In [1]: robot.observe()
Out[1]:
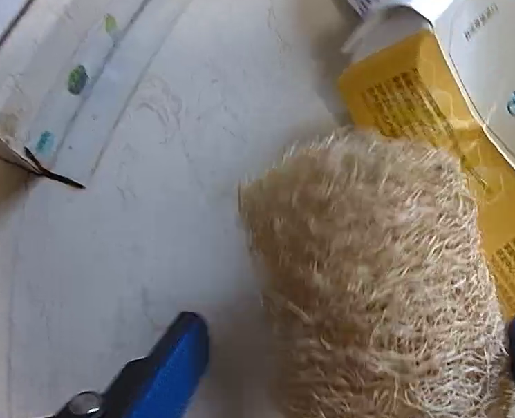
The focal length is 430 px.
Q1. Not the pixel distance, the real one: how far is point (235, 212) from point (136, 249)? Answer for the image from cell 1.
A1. About 3.4 centimetres, straight-line.

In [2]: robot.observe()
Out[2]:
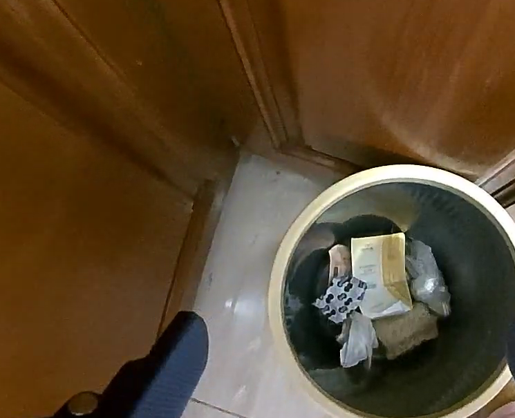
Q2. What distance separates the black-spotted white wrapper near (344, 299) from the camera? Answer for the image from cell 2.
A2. Estimated at 49.6 centimetres.

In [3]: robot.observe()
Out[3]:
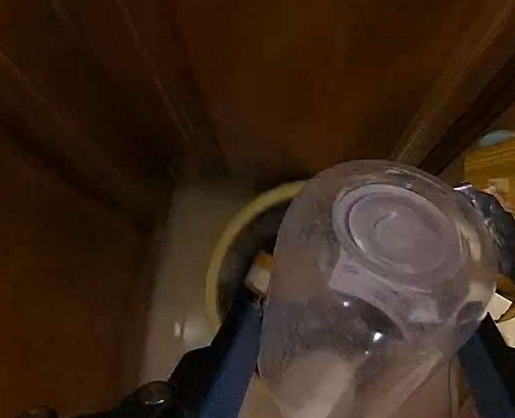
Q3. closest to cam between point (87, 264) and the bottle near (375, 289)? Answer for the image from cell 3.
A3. That's the bottle near (375, 289).

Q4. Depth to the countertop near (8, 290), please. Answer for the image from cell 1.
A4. Looks like 13.1 centimetres.

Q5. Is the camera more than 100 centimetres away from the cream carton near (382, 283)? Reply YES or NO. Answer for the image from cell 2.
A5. NO

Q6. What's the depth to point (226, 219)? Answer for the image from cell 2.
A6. The camera is 58.3 centimetres from point (226, 219).

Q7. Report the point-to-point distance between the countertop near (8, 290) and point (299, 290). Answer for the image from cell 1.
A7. approx 10.5 centimetres

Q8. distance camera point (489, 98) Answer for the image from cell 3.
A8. The camera is 22.6 centimetres from point (489, 98).

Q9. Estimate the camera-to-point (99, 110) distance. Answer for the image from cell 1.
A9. It's roughly 14.3 centimetres from the lens.

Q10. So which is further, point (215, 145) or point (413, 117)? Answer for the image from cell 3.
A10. Point (215, 145) is further.

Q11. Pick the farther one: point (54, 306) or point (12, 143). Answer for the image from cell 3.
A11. Point (54, 306) sits farther back.

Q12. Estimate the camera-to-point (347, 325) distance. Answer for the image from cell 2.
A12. 47.6 centimetres.

